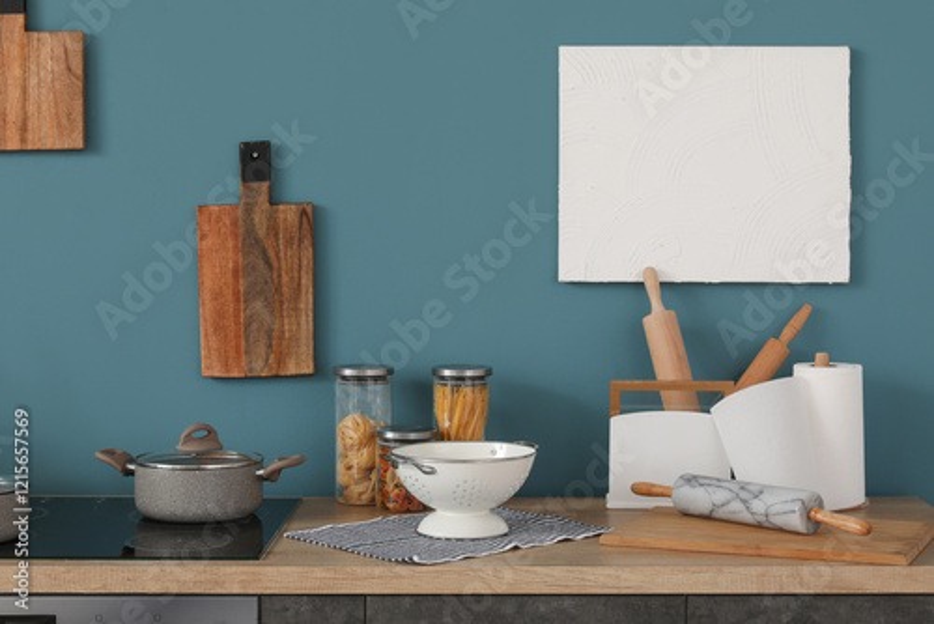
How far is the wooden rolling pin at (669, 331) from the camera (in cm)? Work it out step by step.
Edges: (646, 267), (682, 410)
Real size ≈ 27.1 cm
Apparent size = √((682 − 646)² + (410 − 267)²) = 147 px
Focal length ≈ 1020 px
Distance = focal length × real size ÷ apparent size = 1020 × 27.1 ÷ 147 = 188.0 cm
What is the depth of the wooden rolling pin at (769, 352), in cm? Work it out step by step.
Edges: (808, 303), (743, 389)
Real size ≈ 19.9 cm
Apparent size = √((808 − 743)² + (389 − 303)²) = 108 px
Distance = focal length × real size ÷ apparent size = 1020 × 19.9 ÷ 108 = 187.9 cm
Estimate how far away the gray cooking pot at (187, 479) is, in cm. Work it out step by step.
Edges: (95, 456), (305, 458)
Real size ≈ 34.0 cm
Apparent size = √((305 − 95)² + (458 − 456)²) = 210 px
Distance = focal length × real size ÷ apparent size = 1020 × 34.0 ÷ 210 = 165.1 cm
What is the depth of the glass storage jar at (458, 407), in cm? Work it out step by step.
Edges: (461, 364), (461, 440)
Real size ≈ 13.6 cm
Apparent size = 440 − 364 = 76 px
Distance = focal length × real size ÷ apparent size = 1020 × 13.6 ÷ 76 = 182.5 cm
